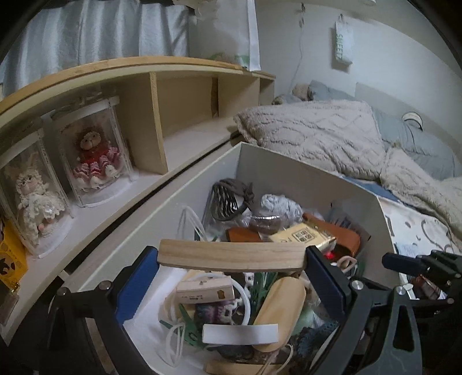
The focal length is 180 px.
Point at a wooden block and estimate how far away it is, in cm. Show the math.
Location: (227, 257)
Edges: (231, 272), (232, 242)
Size in pixels = √((232 - 231)² + (272 - 242)²) = 30 px
Actual size ≈ 1.9 cm
Depth = focal length × actual size / size in pixels = 180 × 1.9 / 30 = 11.4 cm
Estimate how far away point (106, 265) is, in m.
0.10
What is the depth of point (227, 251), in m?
0.11
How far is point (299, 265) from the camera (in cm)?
10.1
